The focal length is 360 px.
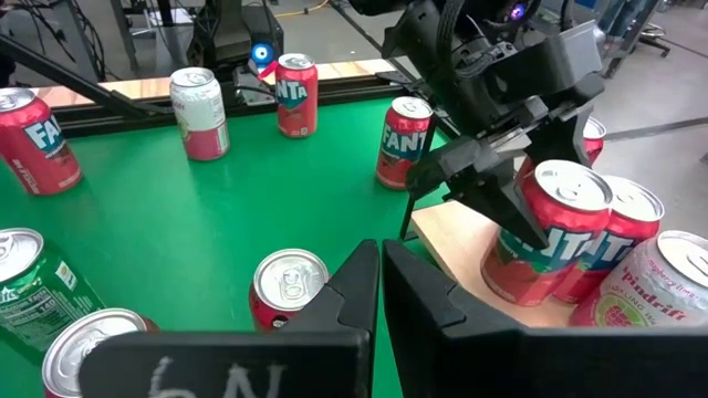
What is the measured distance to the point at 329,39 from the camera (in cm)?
302.8

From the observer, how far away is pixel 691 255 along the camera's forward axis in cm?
25.6

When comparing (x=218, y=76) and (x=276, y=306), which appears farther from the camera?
(x=218, y=76)

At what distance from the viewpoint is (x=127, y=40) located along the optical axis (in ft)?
7.588

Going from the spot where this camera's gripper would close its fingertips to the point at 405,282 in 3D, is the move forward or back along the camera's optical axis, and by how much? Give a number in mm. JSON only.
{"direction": "back", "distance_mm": 31}

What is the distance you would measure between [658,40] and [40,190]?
4.781 metres

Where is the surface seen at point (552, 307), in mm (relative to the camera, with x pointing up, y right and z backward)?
(-109, 198, -353)

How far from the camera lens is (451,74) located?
0.882 feet

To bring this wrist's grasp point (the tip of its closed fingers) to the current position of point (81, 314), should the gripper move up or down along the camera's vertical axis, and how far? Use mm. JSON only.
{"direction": "down", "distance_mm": 78}

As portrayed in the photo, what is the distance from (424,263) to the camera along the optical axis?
0.283ft

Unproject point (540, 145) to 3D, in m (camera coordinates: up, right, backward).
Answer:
(0.045, 0.162, -0.307)

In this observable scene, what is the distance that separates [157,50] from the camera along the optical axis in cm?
241.8

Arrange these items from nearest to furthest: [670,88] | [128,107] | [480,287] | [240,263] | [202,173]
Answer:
[480,287] < [240,263] < [202,173] < [128,107] < [670,88]

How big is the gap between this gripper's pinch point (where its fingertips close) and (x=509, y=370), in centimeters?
7.2

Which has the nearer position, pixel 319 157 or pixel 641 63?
pixel 319 157

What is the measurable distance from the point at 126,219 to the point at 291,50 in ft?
8.610

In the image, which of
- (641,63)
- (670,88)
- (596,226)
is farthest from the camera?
(641,63)

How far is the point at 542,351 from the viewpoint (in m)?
0.036

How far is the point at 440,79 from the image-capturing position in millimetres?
279

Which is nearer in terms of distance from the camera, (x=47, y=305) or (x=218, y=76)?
(x=47, y=305)

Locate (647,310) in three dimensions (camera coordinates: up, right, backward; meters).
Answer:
(-0.083, 0.218, -0.262)

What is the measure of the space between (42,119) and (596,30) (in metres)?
0.541

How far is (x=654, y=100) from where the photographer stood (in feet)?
9.071

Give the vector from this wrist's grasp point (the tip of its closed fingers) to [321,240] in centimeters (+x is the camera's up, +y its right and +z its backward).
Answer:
(-3.5, -4.8, -33.9)

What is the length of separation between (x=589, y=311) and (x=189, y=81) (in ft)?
1.690

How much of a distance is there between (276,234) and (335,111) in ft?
1.043

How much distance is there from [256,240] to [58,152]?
0.868 feet
